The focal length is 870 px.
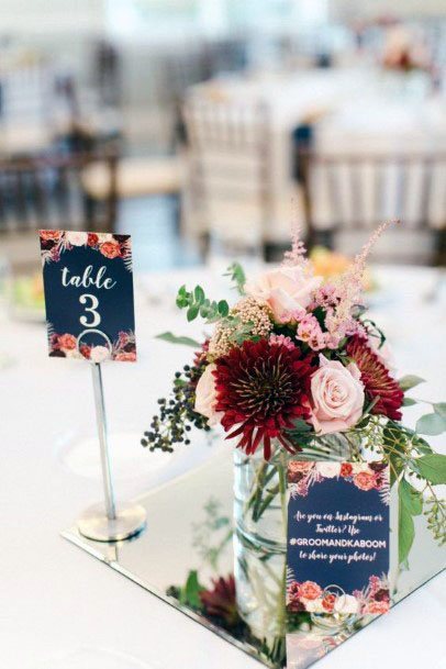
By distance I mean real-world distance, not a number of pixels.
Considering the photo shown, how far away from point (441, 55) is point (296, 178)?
2.87m

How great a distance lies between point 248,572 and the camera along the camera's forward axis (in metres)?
1.03

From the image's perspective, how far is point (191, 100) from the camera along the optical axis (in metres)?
4.27

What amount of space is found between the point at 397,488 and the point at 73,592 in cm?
39

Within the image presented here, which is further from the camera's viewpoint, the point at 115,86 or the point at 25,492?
the point at 115,86

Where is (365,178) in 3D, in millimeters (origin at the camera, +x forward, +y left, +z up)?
(2793, -455, 499)

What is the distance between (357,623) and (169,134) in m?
6.72

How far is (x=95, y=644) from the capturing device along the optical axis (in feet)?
3.07

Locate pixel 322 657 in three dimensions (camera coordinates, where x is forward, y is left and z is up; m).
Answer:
(0.91, -0.10, -0.34)

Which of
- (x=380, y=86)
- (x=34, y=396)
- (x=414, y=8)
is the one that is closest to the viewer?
(x=34, y=396)

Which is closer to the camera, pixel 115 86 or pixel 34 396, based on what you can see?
pixel 34 396

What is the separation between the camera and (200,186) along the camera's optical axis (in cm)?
393

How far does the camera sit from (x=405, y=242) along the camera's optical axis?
3.31m

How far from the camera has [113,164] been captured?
2816mm

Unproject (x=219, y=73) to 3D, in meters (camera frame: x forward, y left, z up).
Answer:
(6.98, 0.03, 2.09)

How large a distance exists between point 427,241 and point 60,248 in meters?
2.52

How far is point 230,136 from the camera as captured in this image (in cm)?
375

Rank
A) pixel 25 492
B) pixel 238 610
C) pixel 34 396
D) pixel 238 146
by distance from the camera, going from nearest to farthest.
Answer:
1. pixel 238 610
2. pixel 25 492
3. pixel 34 396
4. pixel 238 146

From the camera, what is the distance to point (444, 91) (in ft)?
14.8

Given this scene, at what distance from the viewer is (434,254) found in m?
3.24

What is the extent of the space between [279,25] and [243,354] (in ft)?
23.0

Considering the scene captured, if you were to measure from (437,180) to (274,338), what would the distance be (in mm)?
2663

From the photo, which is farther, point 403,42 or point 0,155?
point 0,155
